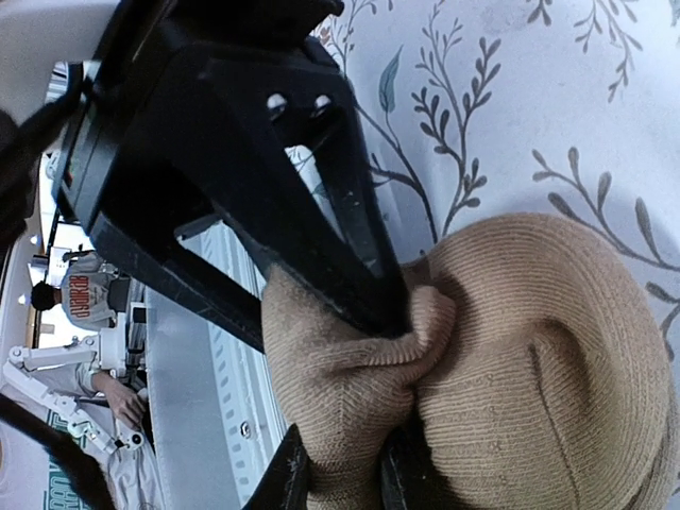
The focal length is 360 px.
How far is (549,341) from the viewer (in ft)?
0.20

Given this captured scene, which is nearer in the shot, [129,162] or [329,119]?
[129,162]

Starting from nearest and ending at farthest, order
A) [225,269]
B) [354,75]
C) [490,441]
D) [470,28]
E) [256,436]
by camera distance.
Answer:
[490,441]
[470,28]
[354,75]
[256,436]
[225,269]

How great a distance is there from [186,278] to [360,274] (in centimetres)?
4.4

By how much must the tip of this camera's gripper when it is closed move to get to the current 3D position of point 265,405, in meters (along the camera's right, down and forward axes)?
(-0.041, 0.027, 0.080)

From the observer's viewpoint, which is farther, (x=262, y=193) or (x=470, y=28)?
(x=470, y=28)

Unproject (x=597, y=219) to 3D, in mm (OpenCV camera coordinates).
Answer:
(56, -7, 65)

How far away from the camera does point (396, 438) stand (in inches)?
2.91

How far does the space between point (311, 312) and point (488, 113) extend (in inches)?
2.83

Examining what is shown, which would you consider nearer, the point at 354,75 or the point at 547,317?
the point at 547,317

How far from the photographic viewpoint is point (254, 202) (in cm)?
6.8

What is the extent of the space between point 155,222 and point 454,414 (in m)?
0.09

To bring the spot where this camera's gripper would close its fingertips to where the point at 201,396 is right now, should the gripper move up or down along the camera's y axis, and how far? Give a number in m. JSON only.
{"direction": "down", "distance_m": 0.064}

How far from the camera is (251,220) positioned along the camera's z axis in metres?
0.07

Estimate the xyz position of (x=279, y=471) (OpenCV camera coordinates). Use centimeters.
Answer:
(-1.3, 4.5, 6.5)

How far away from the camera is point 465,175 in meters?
0.10

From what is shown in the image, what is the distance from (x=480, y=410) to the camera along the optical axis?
0.215ft

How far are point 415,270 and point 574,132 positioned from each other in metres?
0.06

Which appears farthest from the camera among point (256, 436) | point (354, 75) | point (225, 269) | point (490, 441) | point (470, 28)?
point (225, 269)

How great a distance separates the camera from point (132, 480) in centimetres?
64.0

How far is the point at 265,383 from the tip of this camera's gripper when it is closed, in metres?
0.09

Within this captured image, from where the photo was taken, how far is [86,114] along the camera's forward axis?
0.07 meters

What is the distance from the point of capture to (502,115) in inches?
3.43

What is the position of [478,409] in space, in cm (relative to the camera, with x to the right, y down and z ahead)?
(2.8, 3.2, 6.6)

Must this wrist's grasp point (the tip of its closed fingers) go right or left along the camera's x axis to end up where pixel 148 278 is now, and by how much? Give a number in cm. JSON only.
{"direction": "left", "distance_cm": 5.3}

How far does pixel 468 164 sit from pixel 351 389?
0.221 ft
